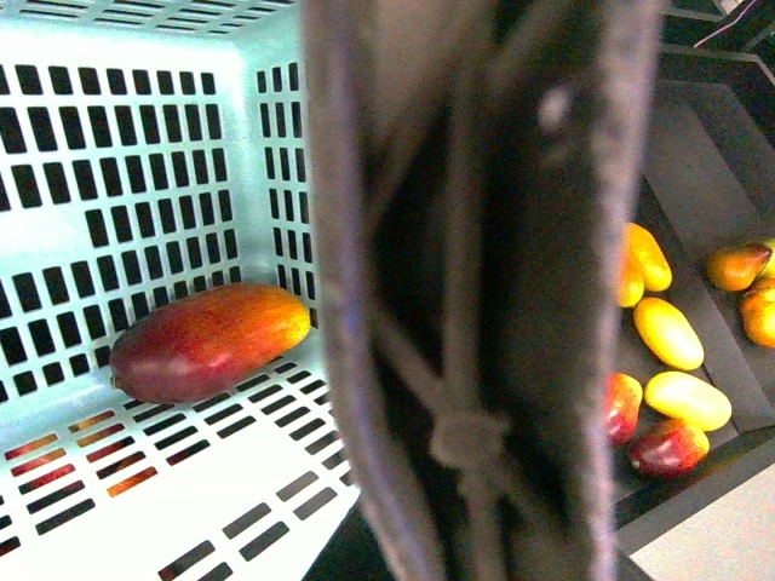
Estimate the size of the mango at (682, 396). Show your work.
True span ≈ 10.9 cm
Edge pixels: (648, 383), (730, 416)
Span in pixels = √((730 − 648)² + (416 − 383)²) = 88 px
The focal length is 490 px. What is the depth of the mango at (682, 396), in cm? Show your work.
Depth = focal length × true span / span in pixels = 490 × 10.9 / 88 = 60.7 cm
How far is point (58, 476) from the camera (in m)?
0.234
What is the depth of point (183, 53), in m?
0.273
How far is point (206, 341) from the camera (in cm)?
26.8
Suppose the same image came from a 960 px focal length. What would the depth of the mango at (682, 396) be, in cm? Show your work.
Depth = focal length × true span / span in pixels = 960 × 10.9 / 88 = 118.9 cm
